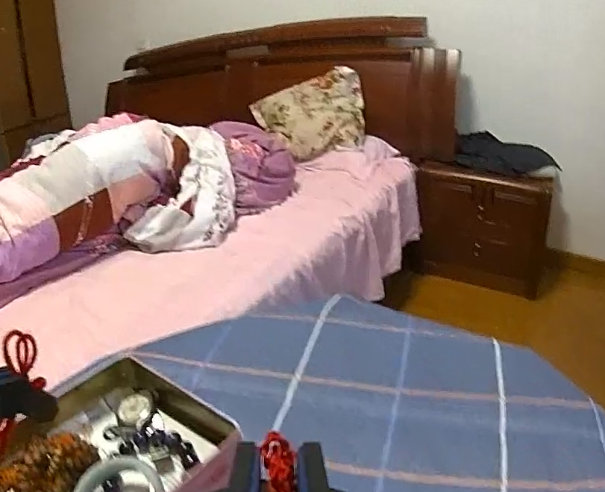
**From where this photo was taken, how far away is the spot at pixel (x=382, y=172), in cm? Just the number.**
163.1

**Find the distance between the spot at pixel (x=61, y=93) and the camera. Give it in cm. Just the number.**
291.4

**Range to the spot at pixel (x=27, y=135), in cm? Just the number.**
266.3

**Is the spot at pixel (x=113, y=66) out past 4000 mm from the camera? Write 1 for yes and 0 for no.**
0

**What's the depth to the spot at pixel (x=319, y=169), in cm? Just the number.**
169.2

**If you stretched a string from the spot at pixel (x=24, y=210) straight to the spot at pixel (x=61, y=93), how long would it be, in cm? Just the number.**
252.7

